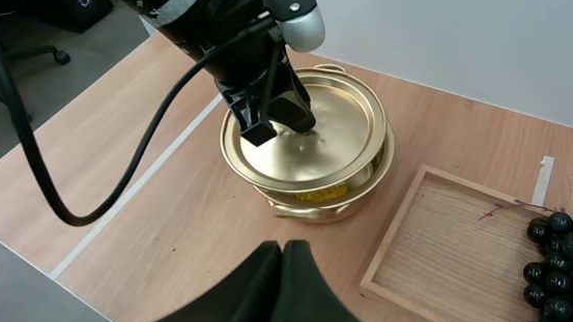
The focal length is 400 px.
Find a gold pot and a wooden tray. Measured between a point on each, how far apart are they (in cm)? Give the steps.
Gold pot: at (316, 175), depth ≈ 37.4 cm
Wooden tray: at (447, 266), depth ≈ 39.9 cm
Difference in the image plane ≈ 15.9 cm
Depth difference = 39.9 − 37.4 = 2.5 cm
Total distance = √(difference in the image plane² + depth difference²) = √(15.9² + 2.5²) = 16.1 cm
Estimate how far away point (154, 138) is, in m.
0.558
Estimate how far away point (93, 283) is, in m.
0.433
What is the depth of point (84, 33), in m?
1.966
